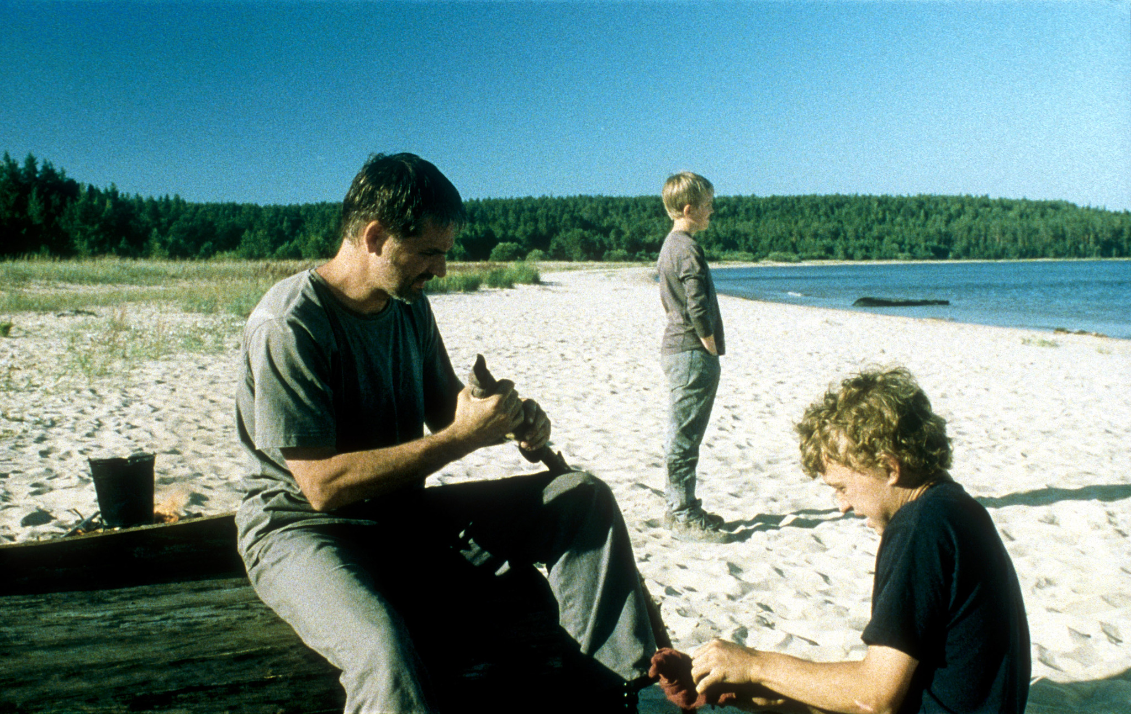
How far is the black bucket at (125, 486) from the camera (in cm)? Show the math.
Edges: (121, 457), (121, 526)
Real span ≈ 29.4 cm
Span in pixels = 526 − 457 = 69 px
Focal length ≈ 710 px
Depth = focal length × real span ÷ span in pixels = 710 × 29.4 ÷ 69 = 302.5 cm
